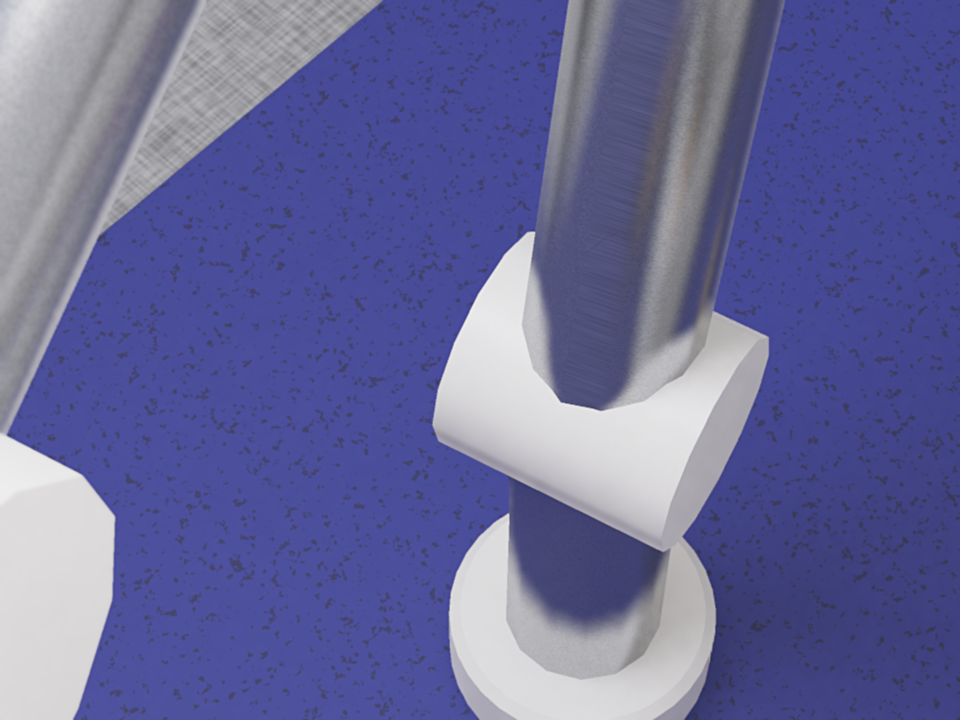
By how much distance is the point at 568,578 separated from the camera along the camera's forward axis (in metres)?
0.934

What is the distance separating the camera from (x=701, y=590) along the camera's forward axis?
102.1 centimetres

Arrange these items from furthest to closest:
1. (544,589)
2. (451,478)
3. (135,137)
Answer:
1. (451,478)
2. (544,589)
3. (135,137)

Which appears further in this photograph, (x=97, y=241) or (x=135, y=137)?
(x=97, y=241)

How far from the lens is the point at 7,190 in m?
0.314

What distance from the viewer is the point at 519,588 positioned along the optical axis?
969mm

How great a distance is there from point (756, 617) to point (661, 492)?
0.749 feet

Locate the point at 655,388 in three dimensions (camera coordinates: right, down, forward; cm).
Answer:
(5.3, 0.9, 83.5)

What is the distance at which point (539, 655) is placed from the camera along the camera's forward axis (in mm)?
998

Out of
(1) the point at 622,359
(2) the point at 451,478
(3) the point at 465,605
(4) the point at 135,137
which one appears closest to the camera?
(4) the point at 135,137

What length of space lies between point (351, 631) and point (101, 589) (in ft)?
2.331

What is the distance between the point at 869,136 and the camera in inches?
45.97

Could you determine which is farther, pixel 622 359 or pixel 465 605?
pixel 465 605

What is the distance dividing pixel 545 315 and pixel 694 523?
0.270 m

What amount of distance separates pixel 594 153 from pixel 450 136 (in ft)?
1.353

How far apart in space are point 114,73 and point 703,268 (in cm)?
48.7

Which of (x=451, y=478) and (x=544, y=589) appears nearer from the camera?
(x=544, y=589)

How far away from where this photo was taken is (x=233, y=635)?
1.049 m

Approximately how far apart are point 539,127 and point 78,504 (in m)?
0.857

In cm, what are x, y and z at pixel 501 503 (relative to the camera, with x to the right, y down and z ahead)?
(0.8, 5.6, 107.8)

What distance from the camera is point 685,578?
1023 millimetres

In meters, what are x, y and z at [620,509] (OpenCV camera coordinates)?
(0.043, 0.046, 0.852)

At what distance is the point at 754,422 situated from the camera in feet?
3.599
